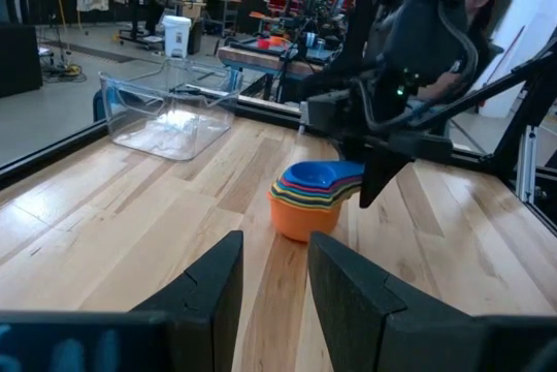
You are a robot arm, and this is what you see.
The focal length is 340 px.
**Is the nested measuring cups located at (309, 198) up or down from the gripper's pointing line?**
down

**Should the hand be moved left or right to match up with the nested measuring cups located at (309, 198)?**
right

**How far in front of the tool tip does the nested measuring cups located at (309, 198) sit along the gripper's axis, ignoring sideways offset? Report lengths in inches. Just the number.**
9.0

